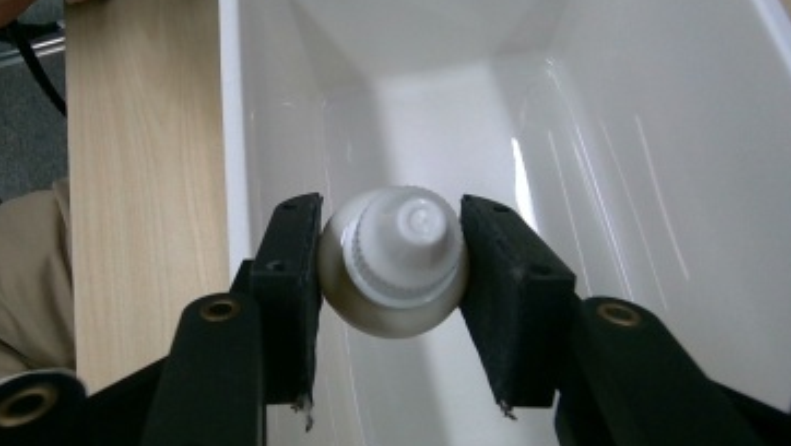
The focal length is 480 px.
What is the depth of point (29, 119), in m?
1.135
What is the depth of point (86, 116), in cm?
32.7
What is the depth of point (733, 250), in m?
0.184
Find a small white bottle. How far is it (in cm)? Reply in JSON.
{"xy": [394, 263], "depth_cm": 8.3}
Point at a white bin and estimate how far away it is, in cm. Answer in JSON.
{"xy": [643, 99], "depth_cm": 22.2}
